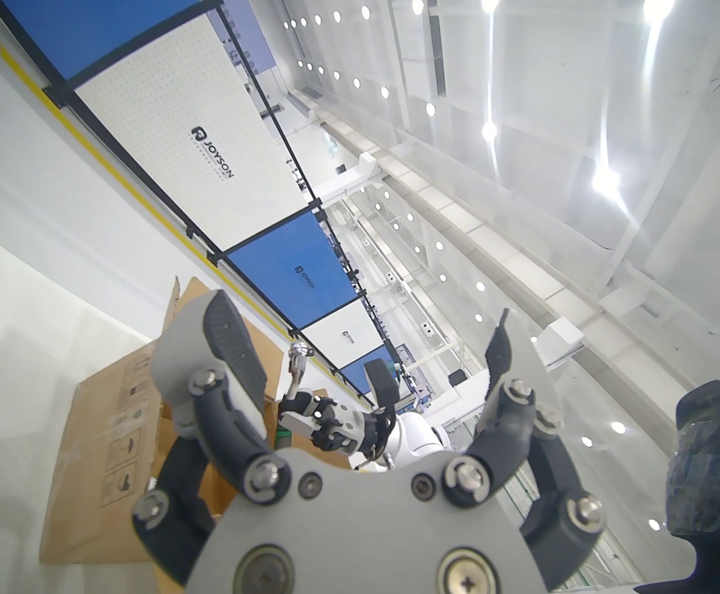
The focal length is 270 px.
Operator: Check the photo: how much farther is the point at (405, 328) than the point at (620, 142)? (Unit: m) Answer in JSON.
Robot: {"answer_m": 3.64}
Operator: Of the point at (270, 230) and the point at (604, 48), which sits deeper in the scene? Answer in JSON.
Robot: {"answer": "point at (604, 48)"}
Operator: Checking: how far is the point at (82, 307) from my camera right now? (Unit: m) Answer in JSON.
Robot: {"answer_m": 0.45}
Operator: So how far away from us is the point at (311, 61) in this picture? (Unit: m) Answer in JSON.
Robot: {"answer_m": 8.29}
